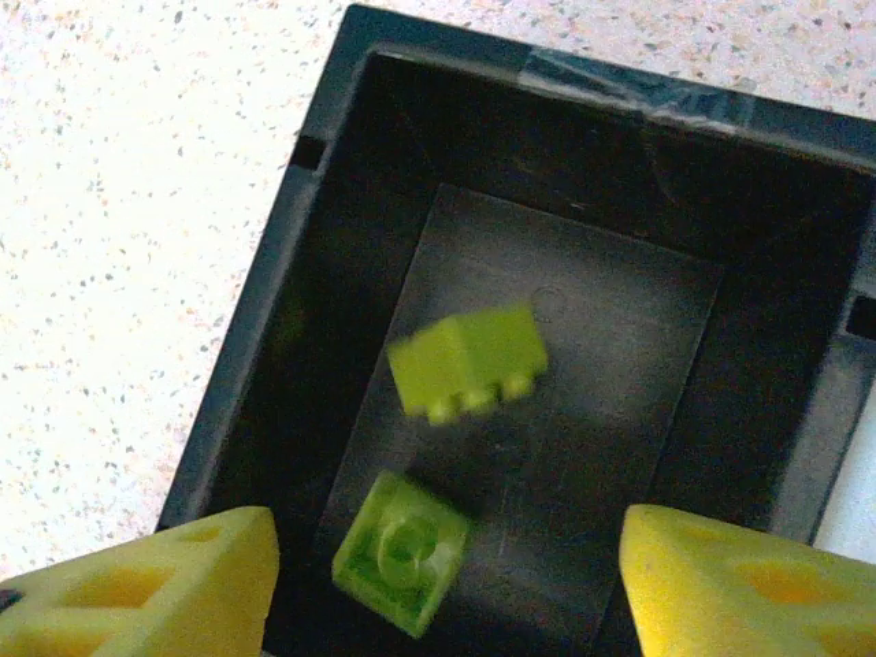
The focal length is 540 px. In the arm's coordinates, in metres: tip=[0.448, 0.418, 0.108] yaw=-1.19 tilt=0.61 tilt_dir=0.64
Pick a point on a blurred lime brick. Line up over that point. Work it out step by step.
Blurred lime brick: pixel (466, 359)
Going straight down, the gripper lands at: (493, 472)
Offset right in the image: about -0.003 m
Offset up in the image: about 0.035 m
Image right, in the arm's axes = (cos(yaw), sin(yaw)) = (cos(-1.19), sin(-1.19)) = (0.372, -0.928)
Image up, in the arm's axes = (-sin(yaw), cos(yaw)) = (0.928, 0.372)
Move = offset right * image right + offset up * image up = -0.003 * (0.372, -0.928) + 0.035 * (0.928, 0.372) = (0.031, 0.016) m
Target = tip + move = (0.448, 0.418) + (0.031, 0.016) = (0.479, 0.434) m
Distance to move = sqrt(0.031^2 + 0.016^2) = 0.035 m
Lined up to begin with (within 0.02 m)? 0.035 >= 0.02, so no
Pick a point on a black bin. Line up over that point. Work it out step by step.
Black bin: pixel (262, 356)
Going straight down, the gripper lands at: (493, 472)
Offset right in the image: about -0.043 m
Offset up in the image: about 0.033 m
Image right, in the arm's axes = (cos(yaw), sin(yaw)) = (cos(-1.19), sin(-1.19)) = (0.372, -0.928)
Image up, in the arm's axes = (-sin(yaw), cos(yaw)) = (0.928, 0.372)
Move = offset right * image right + offset up * image up = -0.043 * (0.372, -0.928) + 0.033 * (0.928, 0.372) = (0.015, 0.052) m
Target = tip + move = (0.448, 0.418) + (0.015, 0.052) = (0.463, 0.470) m
Distance to move = sqrt(0.015^2 + 0.052^2) = 0.054 m
Lined up to begin with (within 0.02 m)? 0.054 >= 0.02, so no
